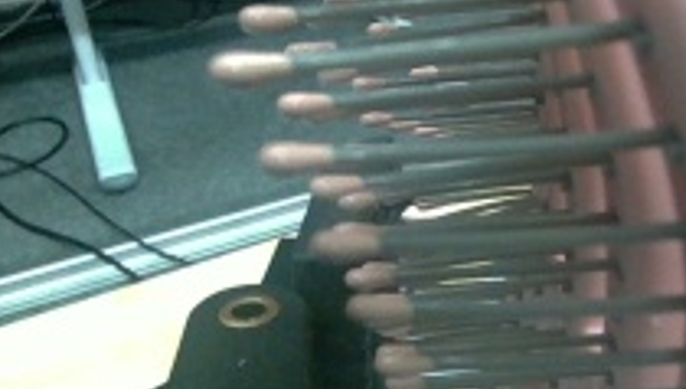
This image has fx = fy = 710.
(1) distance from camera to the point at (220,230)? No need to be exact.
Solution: 4 feet
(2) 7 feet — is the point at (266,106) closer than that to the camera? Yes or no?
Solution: yes
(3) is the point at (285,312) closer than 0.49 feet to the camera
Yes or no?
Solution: yes
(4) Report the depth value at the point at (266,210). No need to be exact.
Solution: 4 feet
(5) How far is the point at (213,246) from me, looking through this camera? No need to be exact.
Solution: 4 feet
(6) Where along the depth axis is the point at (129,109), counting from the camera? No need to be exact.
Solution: 5 feet
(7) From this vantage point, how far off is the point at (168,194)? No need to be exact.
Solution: 5 feet
